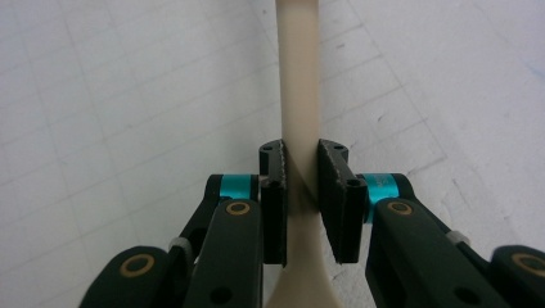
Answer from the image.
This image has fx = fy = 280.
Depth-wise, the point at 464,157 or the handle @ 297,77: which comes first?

The nearer one is the handle @ 297,77.

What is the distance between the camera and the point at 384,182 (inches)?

Its depth is about 3.1 in.

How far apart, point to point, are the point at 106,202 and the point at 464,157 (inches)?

~6.6 in

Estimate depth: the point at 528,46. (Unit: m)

It's about 0.139 m away.

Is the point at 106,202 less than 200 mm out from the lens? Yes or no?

Yes.

